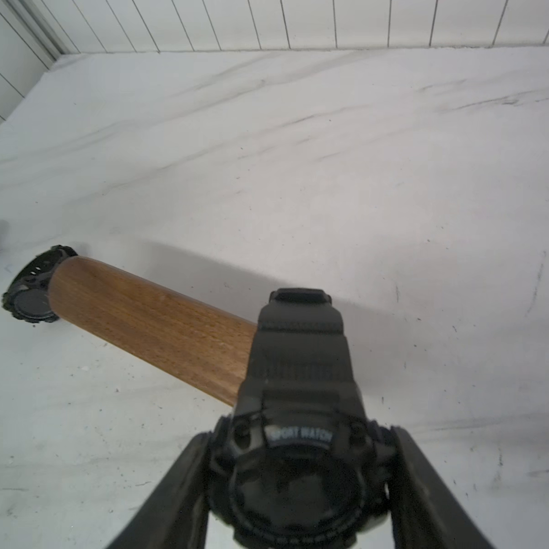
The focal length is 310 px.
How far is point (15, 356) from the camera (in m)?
0.33
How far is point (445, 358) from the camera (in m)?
0.24
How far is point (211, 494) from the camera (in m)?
0.07
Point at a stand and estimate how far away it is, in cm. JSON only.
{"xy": [152, 327], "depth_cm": 21.2}
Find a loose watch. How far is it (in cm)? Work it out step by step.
Position in the image: (30, 296)
Opposite edges: (26, 321), (46, 251)
Span in the image = √((46 - 26)² + (321 - 251)²) = 73 px
Physical span ≈ 7.7 cm
Depth = focal length × physical span / span in the image = 310 × 7.7 / 73 = 32.7 cm
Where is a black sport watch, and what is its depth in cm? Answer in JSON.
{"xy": [289, 479], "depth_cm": 7.2}
